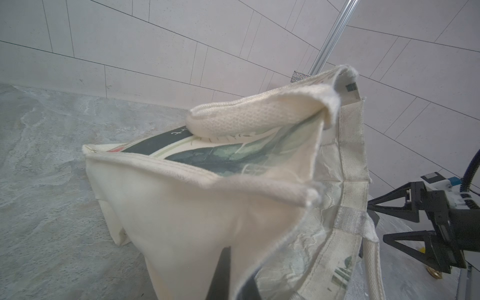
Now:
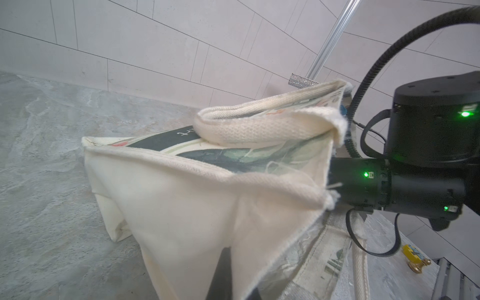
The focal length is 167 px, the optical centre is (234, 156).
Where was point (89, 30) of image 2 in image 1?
[85, 37]
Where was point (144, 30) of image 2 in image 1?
[141, 34]
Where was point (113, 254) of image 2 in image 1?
[109, 275]
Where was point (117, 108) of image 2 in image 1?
[115, 115]
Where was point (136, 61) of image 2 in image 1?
[134, 66]
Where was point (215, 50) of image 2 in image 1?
[214, 50]
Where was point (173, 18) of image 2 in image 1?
[169, 20]
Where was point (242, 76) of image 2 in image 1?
[242, 77]
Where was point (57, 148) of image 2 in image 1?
[52, 160]
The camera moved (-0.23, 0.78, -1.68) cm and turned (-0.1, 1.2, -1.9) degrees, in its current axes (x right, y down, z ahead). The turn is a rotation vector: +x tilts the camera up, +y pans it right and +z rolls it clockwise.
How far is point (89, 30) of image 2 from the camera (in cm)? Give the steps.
In image 1: (85, 37)
Lens distortion: small, but non-square pixels can throw off triangulation
Depth by eye ≈ 41.1 cm
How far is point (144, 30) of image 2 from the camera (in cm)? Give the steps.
In image 1: (141, 34)
Lens distortion: small, but non-square pixels can throw off triangulation
Depth by eye ≈ 45.7 cm
